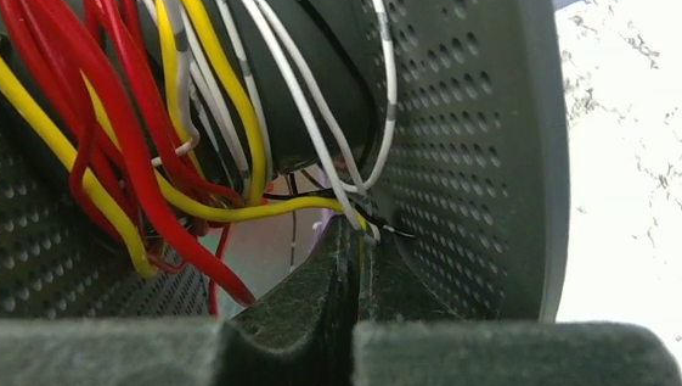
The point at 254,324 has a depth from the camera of 7.7 centimeters.
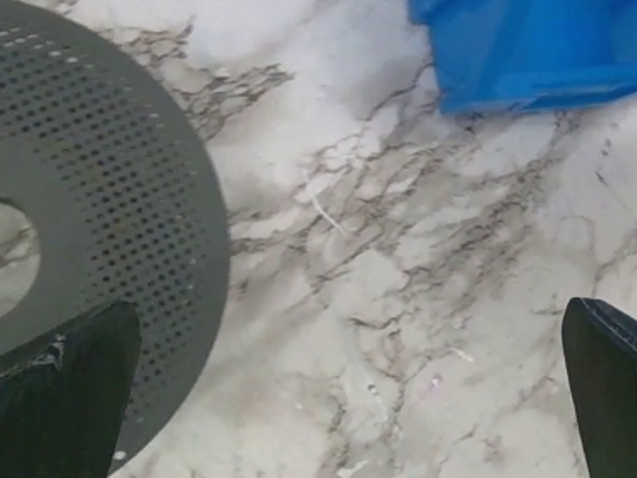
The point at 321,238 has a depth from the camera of 38.3 centimeters.
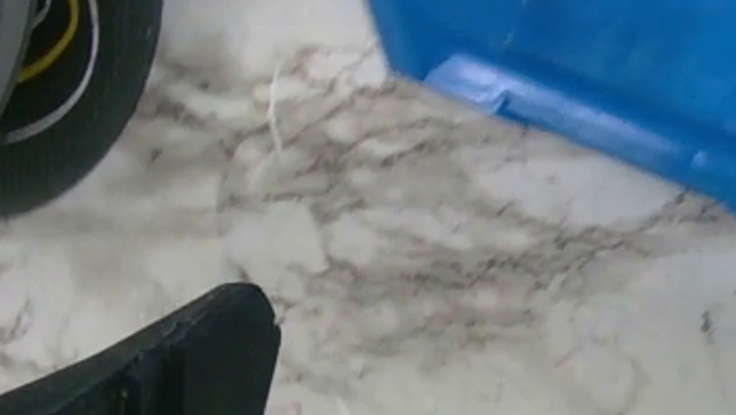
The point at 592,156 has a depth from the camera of 30.8 centimeters.
